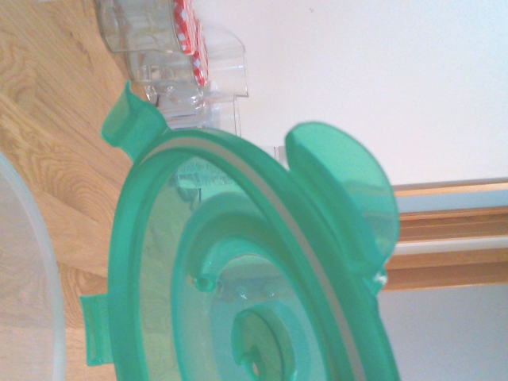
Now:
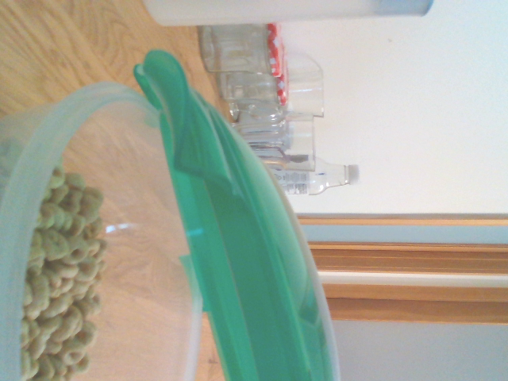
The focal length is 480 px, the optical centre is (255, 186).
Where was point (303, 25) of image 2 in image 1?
out of view
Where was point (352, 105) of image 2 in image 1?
[280, 81]
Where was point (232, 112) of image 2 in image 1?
[148, 96]
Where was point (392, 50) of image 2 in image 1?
[314, 21]
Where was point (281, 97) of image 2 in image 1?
[198, 77]
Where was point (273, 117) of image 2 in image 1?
[194, 99]
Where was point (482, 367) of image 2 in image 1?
[428, 329]
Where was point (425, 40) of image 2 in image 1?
[347, 9]
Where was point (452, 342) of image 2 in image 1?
[398, 307]
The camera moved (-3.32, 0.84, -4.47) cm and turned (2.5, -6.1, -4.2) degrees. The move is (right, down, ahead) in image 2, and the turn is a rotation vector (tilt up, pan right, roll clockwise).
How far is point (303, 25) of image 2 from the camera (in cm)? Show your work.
Match in image 1: out of view, so can't triangulate
Depth ≈ 72.9 cm
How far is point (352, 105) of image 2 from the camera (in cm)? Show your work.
Match in image 1: (280, 81)
Lens distortion: small
Corrected for the turn = (280, 81) rotated by (-2.5, 6.1, 4.2) degrees = (338, 106)
Parallax in x = 338 − 352 = -14 px
Pixels from centre = 338 − 255 = 83 px
Depth = (focal length × move right − pixels from centre × move ahead) ÷ parallax = (480 × (-3.32) − 83 × (-4.47)) ÷ (-14) = (-1593.6 − (-371.01)) ÷ (-14) = -1222.59 ÷ (-14) = 87.3 cm
